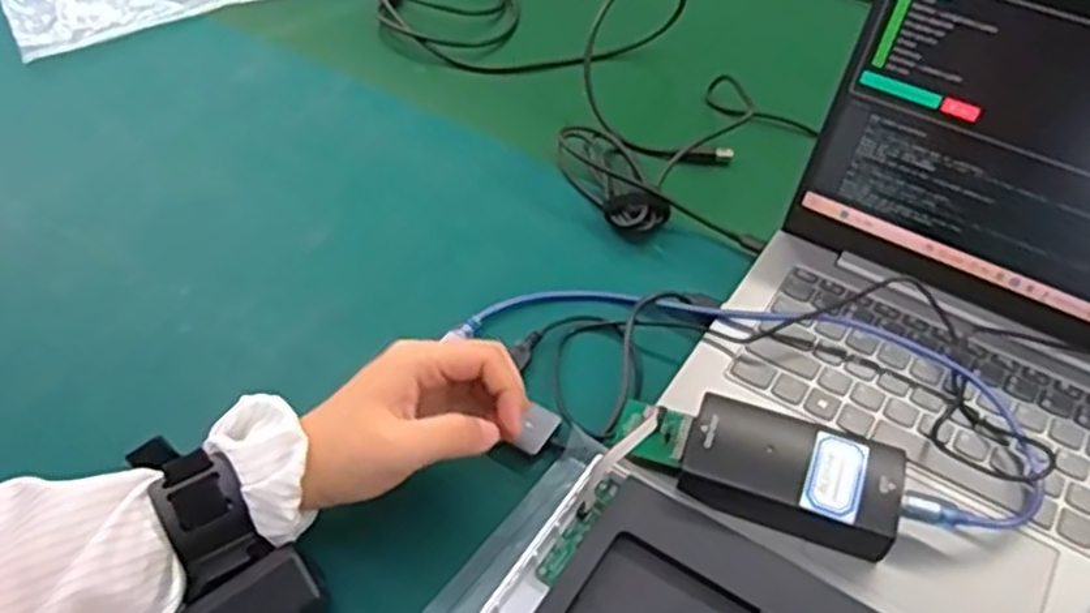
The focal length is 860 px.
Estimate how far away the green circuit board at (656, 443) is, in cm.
44.2
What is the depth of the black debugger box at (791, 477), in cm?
42.4
